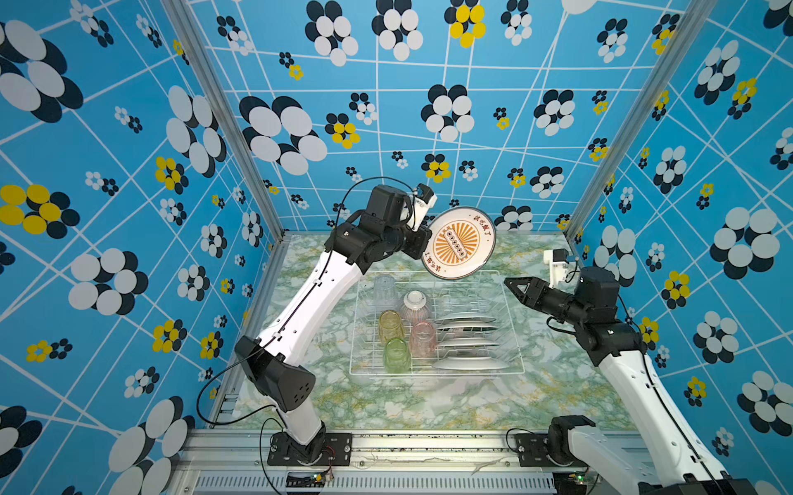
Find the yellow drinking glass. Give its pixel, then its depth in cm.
(390, 323), 93.6 cm
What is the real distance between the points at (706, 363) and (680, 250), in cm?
27.0
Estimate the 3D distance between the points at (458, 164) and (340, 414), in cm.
85.0
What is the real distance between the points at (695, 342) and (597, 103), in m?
0.683
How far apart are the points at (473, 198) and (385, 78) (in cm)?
51.8
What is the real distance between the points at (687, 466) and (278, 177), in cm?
119.6
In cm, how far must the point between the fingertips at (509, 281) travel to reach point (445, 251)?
17.2
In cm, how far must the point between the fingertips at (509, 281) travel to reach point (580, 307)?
17.5
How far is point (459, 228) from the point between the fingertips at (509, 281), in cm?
17.7
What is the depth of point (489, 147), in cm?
97.8
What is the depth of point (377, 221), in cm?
53.3
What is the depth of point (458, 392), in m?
0.842
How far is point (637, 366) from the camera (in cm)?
48.3
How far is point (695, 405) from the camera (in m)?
0.729
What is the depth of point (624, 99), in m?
0.864
